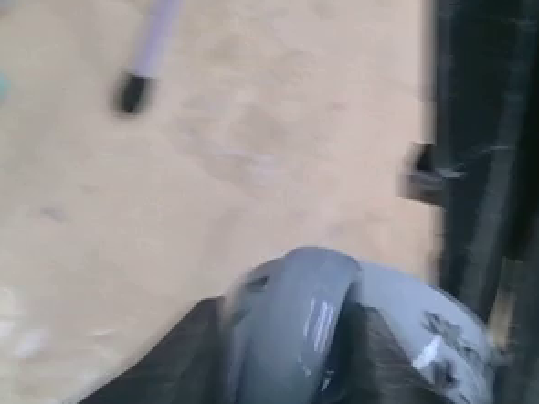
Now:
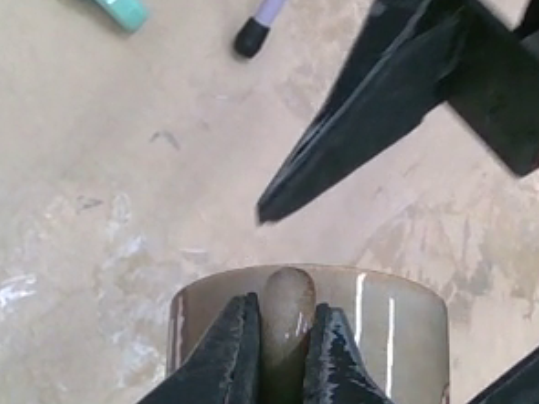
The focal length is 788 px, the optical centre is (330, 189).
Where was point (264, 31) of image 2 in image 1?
[141, 82]
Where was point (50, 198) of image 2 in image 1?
out of view
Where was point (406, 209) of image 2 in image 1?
[328, 229]
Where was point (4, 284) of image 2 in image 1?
out of view
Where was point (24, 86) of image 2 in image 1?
out of view
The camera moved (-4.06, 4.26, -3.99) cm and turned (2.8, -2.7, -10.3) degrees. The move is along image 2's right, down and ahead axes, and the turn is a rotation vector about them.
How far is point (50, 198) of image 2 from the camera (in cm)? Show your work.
Same point in image 1: out of view, so can't triangulate
Depth ≈ 45.2 cm
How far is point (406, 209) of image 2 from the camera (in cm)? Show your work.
Same point in image 1: (328, 229)
Lens distortion: small
With the camera's turn undone = (328, 229) rotated by (-2.8, 2.7, 10.3) degrees = (354, 270)
Disparity in y = 270 − 209 = 61 px
Pixels from centre = 270 − 189 = 81 px
Depth = (focal length × move down − pixels from centre × move ahead) ÷ disparity = (788 × 4.26 − 81 × (-3.99)) ÷ 61 = (3356.88 − (-323.19)) ÷ 61 = 3680.07 ÷ 61 = 60.3 cm
